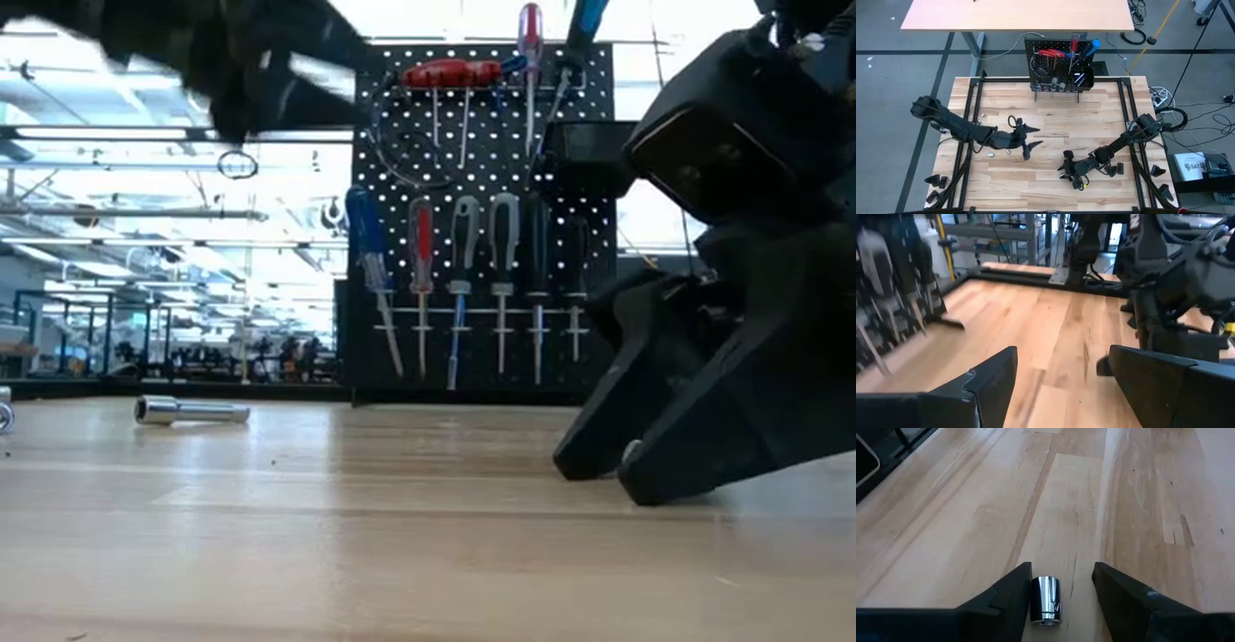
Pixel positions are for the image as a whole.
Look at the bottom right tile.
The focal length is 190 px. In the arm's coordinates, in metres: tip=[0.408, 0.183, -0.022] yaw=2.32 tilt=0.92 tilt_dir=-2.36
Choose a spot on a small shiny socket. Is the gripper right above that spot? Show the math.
Small shiny socket: at (1045, 600)
Going straight down, the gripper lands at: (1065, 568)
Gap right in the image ≈ -0.010 m
Gap up in the image ≈ -0.025 m
Image right, in the arm's axes = (cos(yaw), sin(yaw)) = (cos(2.32), sin(2.32)) = (-0.681, 0.732)
Image up, in the arm's axes = (-sin(yaw), cos(yaw)) = (-0.732, -0.681)
Move = gap right × image right + gap up × image up = -0.010 × (-0.681, 0.732) + (-0.025) × (-0.732, -0.681) = (0.025, 0.010) m
Goal = tip + move = (0.408, 0.183) + (0.025, 0.010) = (0.433, 0.193) m
Distance to move = √(0.025² + 0.010²) = 0.027 m
Lined up (within 0.02 m)? 0.027 ≥ 0.02, so no
